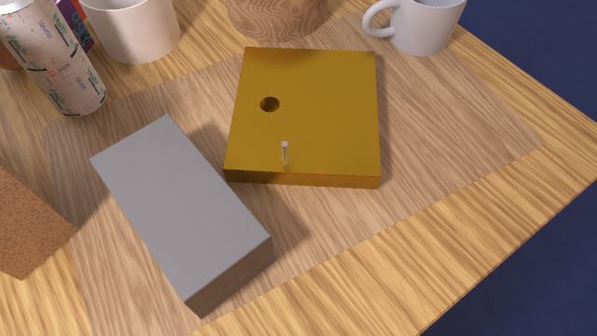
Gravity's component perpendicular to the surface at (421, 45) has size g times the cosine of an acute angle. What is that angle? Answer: 85 deg
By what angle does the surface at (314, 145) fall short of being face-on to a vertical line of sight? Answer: 0 deg
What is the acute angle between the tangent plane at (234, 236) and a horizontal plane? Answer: 0 deg
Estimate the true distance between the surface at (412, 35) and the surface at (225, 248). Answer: 31.0 cm
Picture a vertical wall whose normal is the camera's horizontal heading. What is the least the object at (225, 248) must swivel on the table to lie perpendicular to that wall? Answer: 39 deg
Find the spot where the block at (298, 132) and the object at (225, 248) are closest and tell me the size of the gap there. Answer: 1.2 cm
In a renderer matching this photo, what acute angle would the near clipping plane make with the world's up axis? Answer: 59 deg
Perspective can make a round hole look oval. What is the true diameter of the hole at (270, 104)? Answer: 2.0 cm
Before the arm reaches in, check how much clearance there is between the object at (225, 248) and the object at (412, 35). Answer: 22.8 cm
